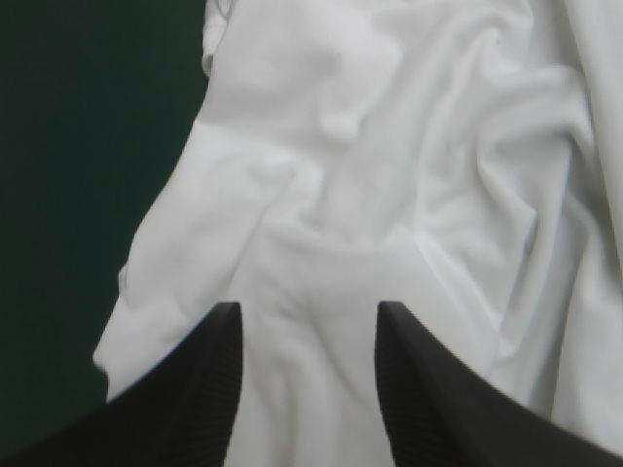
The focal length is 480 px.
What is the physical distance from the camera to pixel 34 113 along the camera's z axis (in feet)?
0.894

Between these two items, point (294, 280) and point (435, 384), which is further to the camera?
point (294, 280)

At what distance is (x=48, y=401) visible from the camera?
256 mm

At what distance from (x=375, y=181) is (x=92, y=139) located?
6.08 inches

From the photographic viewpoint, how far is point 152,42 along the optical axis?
25.5cm

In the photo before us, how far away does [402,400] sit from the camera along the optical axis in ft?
0.309

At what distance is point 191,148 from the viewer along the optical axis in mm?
245

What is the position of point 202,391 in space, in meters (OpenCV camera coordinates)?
(-0.018, 0.031, 0.082)

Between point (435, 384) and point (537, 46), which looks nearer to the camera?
point (435, 384)

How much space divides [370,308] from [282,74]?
0.118m

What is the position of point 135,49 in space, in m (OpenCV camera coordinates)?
(-0.091, -0.085, 0.258)

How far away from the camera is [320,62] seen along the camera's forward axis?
0.228 metres

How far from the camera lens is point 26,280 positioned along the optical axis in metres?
0.264

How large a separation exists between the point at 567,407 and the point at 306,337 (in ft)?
0.351

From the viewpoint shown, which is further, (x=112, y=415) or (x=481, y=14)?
(x=481, y=14)

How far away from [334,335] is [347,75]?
0.119 metres

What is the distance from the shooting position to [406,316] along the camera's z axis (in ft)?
0.348

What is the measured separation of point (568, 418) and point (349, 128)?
0.148 m

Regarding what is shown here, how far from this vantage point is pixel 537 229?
0.201 m

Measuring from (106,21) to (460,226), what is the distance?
213 mm

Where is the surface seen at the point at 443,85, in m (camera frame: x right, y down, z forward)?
(0.060, -0.055, 0.215)
